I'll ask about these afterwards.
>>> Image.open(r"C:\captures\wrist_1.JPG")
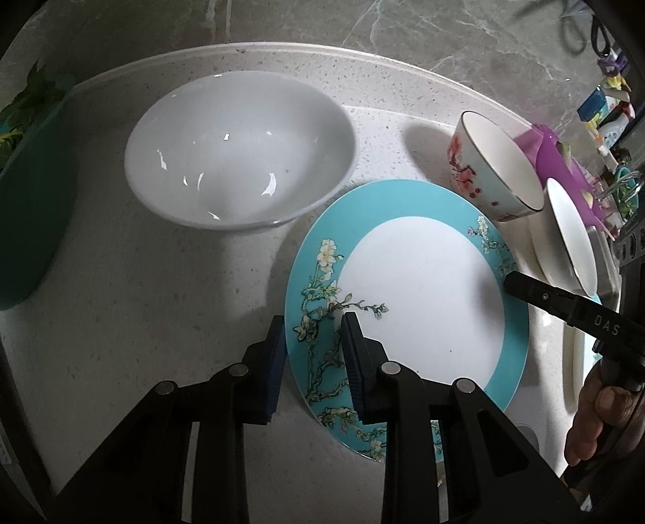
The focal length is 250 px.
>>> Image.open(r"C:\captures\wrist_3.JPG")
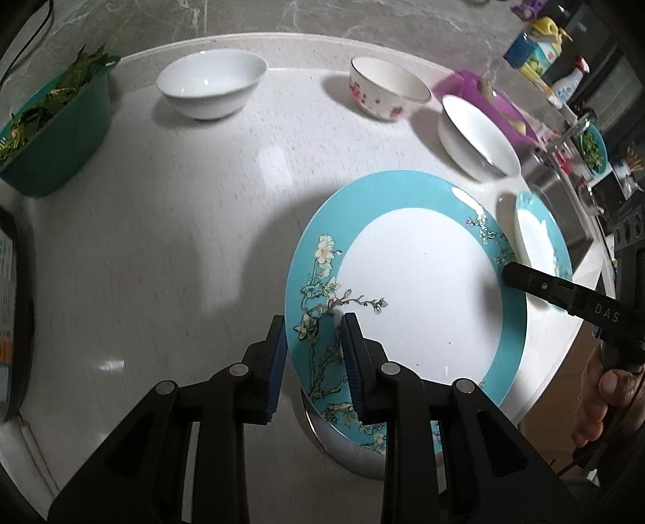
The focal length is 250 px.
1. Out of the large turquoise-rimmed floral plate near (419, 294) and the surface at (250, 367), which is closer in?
The surface at (250, 367).
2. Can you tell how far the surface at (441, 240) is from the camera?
Approximately 16.0cm.
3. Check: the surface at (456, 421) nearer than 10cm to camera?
Yes.
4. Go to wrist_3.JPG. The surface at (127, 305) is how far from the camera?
Approximately 14.1cm.
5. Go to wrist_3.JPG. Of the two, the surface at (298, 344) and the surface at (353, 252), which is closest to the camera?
The surface at (298, 344).
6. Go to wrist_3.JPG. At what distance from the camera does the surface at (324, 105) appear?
Approximately 26.6cm.
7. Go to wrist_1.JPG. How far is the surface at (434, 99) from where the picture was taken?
Approximately 23.0cm.
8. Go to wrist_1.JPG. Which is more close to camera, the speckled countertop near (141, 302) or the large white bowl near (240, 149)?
The speckled countertop.
